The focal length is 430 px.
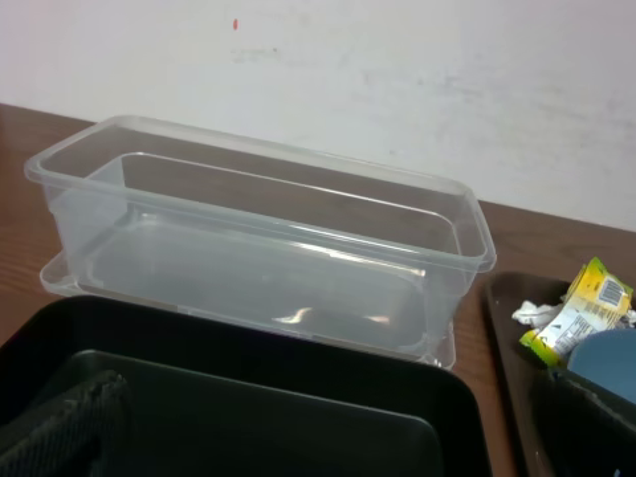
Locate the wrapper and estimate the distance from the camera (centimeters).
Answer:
(581, 312), 34.3 centimeters

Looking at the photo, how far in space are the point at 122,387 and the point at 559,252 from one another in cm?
53.9

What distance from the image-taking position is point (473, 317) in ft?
1.272

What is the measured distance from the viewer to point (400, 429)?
0.905ft

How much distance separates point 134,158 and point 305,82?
0.866ft

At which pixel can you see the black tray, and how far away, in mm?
[260,396], 282 mm

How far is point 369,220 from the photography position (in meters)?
0.390

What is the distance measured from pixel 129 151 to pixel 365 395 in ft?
0.947

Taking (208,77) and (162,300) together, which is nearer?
(162,300)

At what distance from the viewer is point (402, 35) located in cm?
52.0

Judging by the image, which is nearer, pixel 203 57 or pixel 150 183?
pixel 150 183

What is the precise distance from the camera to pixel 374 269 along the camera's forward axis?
29.0 centimetres

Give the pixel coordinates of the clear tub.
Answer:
(260, 239)

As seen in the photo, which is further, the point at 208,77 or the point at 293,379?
the point at 208,77

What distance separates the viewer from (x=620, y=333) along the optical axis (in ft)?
1.053

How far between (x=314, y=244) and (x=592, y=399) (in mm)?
213

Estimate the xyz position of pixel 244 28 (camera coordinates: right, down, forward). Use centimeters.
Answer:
(-9.2, -26.4, 54.2)

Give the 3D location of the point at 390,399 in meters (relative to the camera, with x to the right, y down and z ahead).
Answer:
(0.048, 0.107, 0.284)

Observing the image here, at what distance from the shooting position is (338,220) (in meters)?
0.391

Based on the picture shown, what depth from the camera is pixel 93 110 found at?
628 mm
